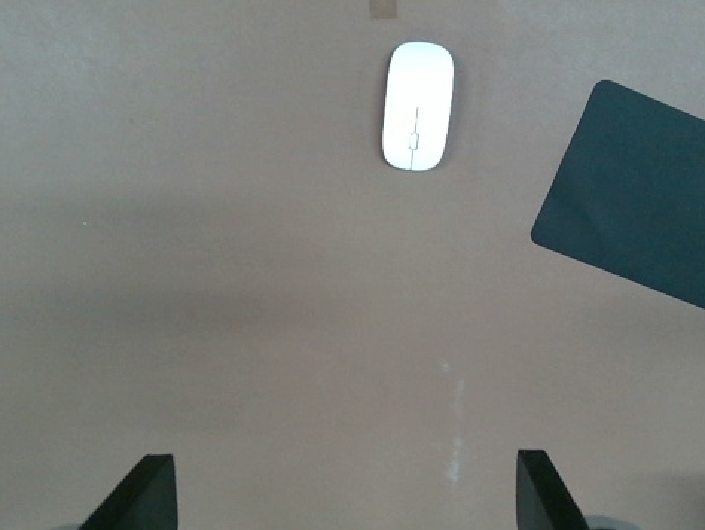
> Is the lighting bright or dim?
fairly dim
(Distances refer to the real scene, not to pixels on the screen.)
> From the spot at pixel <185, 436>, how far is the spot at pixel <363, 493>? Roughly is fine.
around 20cm
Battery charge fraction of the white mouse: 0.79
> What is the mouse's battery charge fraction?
0.79
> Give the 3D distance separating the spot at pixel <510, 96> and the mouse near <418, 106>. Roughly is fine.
around 9cm
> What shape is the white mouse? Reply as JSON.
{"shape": "rounded oblong"}
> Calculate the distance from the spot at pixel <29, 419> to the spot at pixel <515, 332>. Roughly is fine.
around 51cm
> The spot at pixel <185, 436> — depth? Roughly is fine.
around 61cm
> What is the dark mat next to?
the white mouse
